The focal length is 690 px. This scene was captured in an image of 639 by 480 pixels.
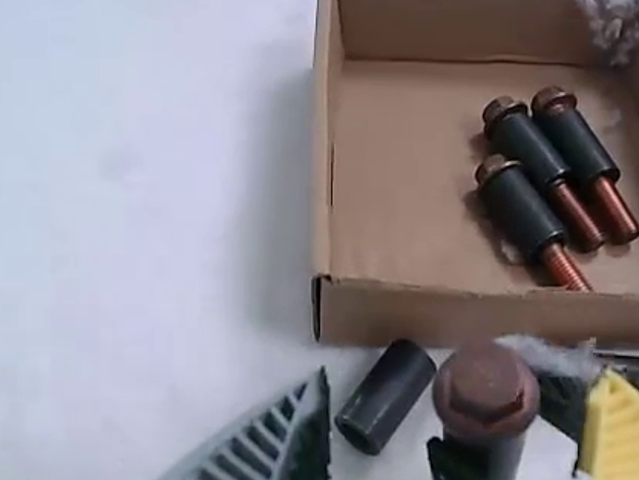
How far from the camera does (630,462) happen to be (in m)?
0.096

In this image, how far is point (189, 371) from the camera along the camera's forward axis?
0.816 feet

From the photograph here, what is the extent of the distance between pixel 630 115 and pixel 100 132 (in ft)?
0.764

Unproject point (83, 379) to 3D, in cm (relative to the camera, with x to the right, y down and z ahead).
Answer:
(-8.0, 4.7, 24.0)

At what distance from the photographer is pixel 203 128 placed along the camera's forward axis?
0.312 m

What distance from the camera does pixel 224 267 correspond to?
27.6 centimetres

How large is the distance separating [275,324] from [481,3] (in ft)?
0.562

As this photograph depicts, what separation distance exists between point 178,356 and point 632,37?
24.2 centimetres

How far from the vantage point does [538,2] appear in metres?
0.306

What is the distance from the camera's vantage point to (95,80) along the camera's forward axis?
0.311m

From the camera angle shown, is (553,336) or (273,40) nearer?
(553,336)

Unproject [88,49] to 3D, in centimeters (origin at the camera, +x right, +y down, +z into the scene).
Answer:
(-10.1, -8.3, 31.7)

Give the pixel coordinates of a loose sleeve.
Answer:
[385,394]

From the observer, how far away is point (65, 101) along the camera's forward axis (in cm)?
30.2

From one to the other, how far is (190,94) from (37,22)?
2.82 inches

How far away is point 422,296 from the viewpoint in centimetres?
21.5
